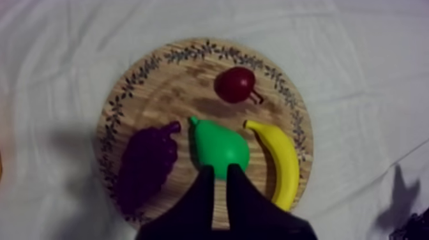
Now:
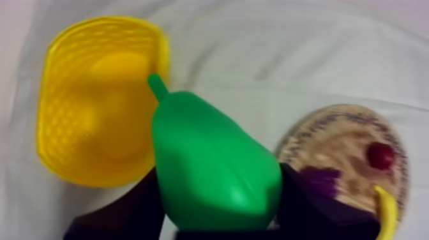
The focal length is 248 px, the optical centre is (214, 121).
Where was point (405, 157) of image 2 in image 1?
[282, 76]
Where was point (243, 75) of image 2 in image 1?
[52, 62]
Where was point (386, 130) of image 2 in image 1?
[236, 53]
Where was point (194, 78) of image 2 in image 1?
[14, 86]
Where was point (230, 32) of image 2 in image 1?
[38, 29]
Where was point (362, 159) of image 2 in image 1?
[214, 97]
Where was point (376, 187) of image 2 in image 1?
[250, 123]
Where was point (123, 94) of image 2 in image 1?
out of view
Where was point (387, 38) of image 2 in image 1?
out of view
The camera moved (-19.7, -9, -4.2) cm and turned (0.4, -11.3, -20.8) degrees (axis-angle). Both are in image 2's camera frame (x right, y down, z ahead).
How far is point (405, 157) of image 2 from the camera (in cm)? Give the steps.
In image 1: (282, 76)
Lens distortion: too large to triangulate
Depth by eye ≈ 39.9 cm
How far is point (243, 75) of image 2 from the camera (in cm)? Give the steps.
In image 1: (52, 62)
Lens distortion: too large to triangulate
Depth by eye ≈ 42.0 cm
